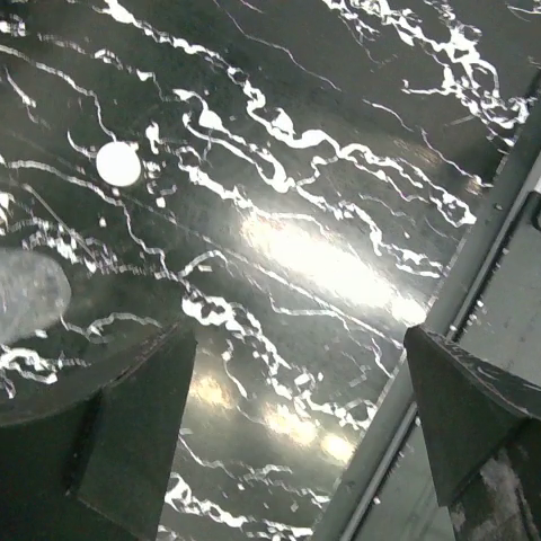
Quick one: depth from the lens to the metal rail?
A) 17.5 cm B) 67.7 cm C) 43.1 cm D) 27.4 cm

C)

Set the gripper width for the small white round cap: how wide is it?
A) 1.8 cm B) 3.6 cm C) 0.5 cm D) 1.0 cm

B)

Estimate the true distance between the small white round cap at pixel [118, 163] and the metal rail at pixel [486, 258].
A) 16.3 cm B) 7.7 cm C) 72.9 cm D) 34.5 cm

D)

